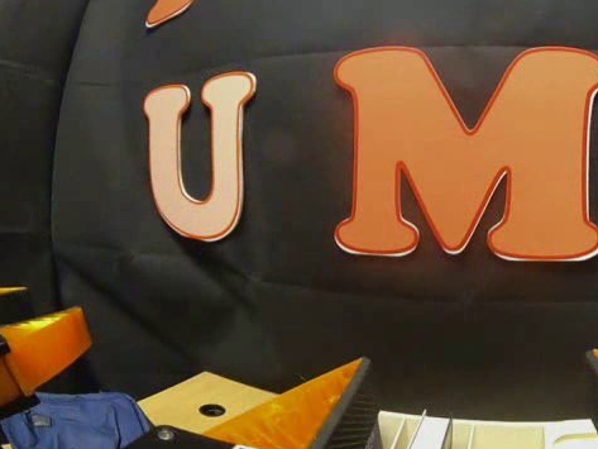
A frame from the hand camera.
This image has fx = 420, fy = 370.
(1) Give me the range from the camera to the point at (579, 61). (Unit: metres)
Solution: 0.341 metres
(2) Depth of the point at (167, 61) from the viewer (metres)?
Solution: 0.674 metres
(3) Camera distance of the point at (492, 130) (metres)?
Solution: 0.409 metres
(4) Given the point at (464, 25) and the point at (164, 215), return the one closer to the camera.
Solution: The point at (464, 25)
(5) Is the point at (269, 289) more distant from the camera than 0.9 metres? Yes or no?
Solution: No
